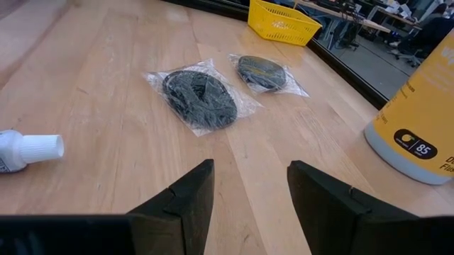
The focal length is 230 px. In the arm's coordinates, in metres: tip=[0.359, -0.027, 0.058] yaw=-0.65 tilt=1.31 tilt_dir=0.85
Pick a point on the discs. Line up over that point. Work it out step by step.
Discs: at (200, 95)
Spot straight below the gripper: (216, 240)
Error right in the image ≈ -0.030 m
Error up in the image ≈ 0.150 m
Image right, in the arm's axes = (cos(yaw), sin(yaw)) = (cos(-0.65), sin(-0.65)) = (0.796, -0.605)
Image up, in the arm's axes = (-sin(yaw), cos(yaw)) = (0.605, 0.796)
Move = error right × image right + error up × image up = -0.030 × (0.796, -0.605) + 0.150 × (0.605, 0.796) = (0.067, 0.138) m
Target = tip + move = (0.359, -0.027) + (0.067, 0.138) = (0.426, 0.111) m
Length of the move = √(0.067² + 0.138²) = 0.153 m
Lined up to begin with (within 0.02 m)? 0.153 ≥ 0.02, so no
